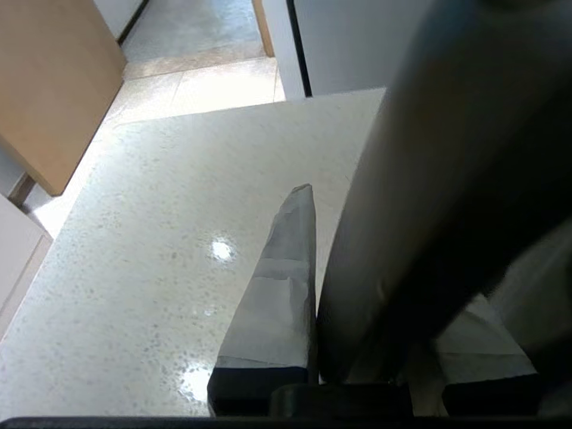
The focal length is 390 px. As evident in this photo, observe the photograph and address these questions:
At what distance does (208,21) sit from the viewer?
10.717 feet

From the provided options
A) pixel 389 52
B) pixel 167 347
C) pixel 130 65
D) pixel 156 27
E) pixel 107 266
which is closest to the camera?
pixel 167 347

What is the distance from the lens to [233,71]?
8.517 feet

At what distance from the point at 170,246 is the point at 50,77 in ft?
6.64

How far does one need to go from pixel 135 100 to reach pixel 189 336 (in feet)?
8.54

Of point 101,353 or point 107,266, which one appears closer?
point 101,353

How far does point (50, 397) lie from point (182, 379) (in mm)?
115

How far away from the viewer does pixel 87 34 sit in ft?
7.82

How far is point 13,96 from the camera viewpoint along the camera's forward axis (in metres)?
1.75

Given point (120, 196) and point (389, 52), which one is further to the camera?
point (389, 52)

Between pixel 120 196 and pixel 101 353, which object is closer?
pixel 101 353

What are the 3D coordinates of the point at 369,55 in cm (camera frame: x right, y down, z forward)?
(33.5, -63.8, 154.3)

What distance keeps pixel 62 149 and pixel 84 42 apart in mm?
765

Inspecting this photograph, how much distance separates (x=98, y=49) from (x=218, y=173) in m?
2.46

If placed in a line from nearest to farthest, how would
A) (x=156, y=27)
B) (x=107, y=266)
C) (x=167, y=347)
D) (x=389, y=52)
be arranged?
1. (x=167, y=347)
2. (x=107, y=266)
3. (x=389, y=52)
4. (x=156, y=27)

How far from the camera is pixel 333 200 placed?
0.40m

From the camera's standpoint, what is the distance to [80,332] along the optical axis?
36.6 cm

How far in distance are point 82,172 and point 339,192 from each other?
2.02 metres

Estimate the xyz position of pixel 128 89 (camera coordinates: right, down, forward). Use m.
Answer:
(-1.074, -0.855, 2.741)

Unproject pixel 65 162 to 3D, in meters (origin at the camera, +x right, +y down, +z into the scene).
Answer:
(-1.092, -0.256, 2.005)

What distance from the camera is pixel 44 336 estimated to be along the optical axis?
0.37 m

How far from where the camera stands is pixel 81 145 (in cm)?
215.4

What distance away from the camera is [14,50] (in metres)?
1.80
